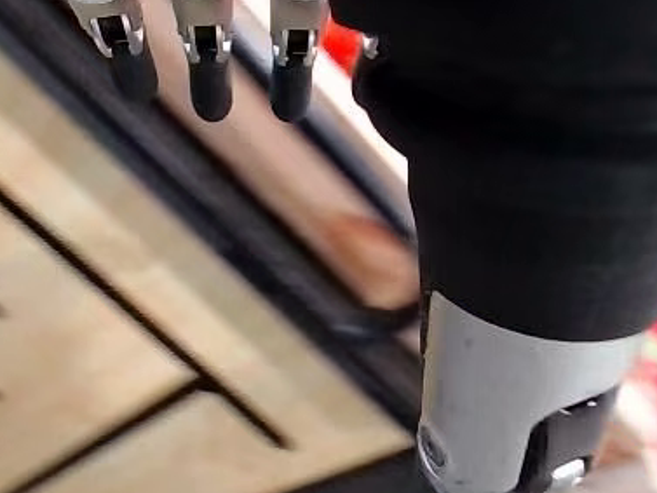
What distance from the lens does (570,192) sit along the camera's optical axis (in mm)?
64

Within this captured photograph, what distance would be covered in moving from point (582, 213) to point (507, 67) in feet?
0.067

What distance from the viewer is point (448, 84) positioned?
2.52 inches

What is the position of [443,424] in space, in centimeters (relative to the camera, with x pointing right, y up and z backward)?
(2.2, -3.4, -10.6)

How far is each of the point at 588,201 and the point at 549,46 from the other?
0.78 inches

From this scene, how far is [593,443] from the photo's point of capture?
0.102 m

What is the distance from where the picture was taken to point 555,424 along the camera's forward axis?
0.312 feet

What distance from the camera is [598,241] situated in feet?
0.226

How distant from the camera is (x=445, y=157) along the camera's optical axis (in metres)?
0.069

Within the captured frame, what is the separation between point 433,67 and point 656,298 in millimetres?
45

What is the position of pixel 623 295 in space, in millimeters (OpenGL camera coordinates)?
(39, -6, -75)

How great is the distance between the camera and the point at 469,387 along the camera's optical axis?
0.096m

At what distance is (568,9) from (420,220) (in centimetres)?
3.7

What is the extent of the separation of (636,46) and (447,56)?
0.018m

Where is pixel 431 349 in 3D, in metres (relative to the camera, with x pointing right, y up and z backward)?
(0.018, -0.019, -0.099)

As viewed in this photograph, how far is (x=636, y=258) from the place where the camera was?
0.232 ft

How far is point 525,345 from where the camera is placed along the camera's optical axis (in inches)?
3.31
